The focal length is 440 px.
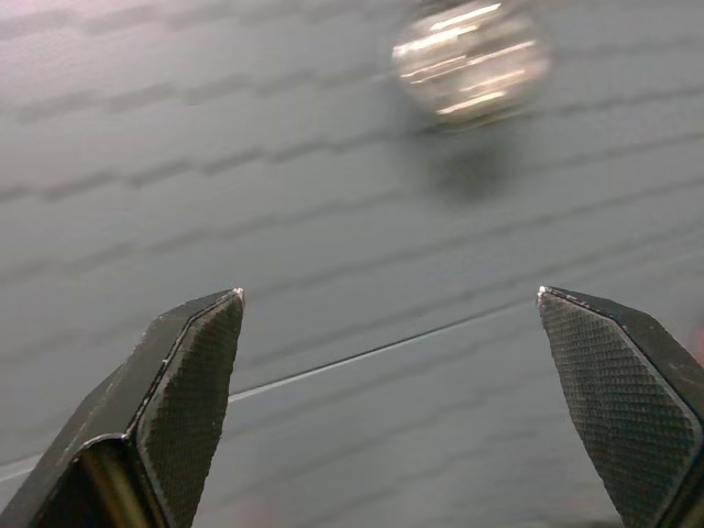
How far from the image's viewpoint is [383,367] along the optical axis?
0.213 m

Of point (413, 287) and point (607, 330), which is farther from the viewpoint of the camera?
point (413, 287)

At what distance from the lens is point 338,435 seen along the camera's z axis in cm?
20.8

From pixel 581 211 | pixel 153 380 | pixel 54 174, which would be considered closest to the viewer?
pixel 153 380

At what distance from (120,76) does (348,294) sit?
127 mm

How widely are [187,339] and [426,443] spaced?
185 mm

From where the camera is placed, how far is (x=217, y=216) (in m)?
0.177

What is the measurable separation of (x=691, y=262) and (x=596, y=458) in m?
0.290

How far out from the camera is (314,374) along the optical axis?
7.88 inches

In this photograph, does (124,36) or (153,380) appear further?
(124,36)

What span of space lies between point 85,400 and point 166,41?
15.1 centimetres

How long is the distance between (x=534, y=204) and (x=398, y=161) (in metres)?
0.086

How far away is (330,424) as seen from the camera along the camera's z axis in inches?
8.10

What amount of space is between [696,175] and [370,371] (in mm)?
265

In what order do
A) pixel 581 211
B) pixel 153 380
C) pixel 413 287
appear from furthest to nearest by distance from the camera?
pixel 581 211 > pixel 413 287 > pixel 153 380

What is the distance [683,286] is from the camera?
0.970 ft

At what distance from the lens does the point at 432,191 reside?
212mm

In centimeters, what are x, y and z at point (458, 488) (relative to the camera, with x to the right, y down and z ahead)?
(5.8, 12.0, 23.5)

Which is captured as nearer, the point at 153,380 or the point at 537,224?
the point at 153,380

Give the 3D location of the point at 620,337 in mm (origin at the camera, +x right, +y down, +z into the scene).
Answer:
(47, 12, 74)

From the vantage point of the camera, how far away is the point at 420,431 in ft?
0.738

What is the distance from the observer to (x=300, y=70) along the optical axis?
0.182m

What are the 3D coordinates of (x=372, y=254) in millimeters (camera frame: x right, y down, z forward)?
(10, -6, 204)
